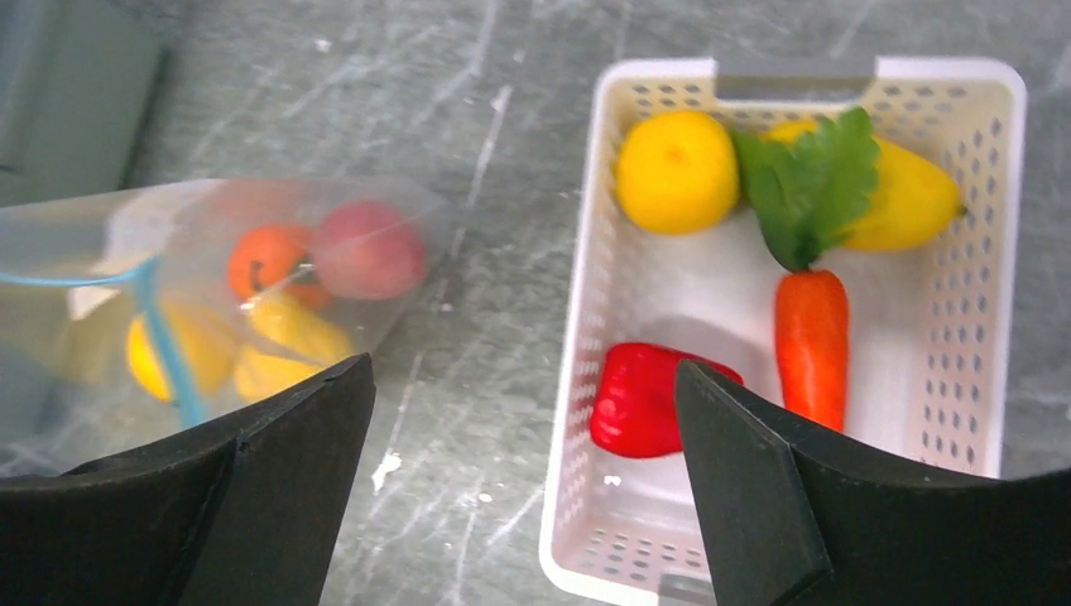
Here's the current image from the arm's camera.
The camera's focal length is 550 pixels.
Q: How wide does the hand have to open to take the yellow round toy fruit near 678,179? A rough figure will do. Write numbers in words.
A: seven centimetres
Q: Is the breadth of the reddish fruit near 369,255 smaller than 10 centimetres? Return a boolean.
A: true
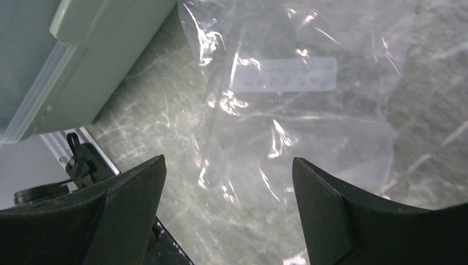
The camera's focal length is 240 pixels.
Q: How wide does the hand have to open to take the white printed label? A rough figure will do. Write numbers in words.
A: four centimetres
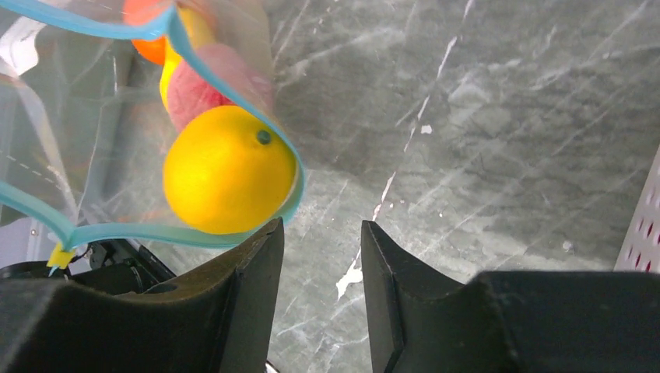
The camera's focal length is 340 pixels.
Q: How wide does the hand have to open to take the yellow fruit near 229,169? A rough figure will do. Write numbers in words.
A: six centimetres
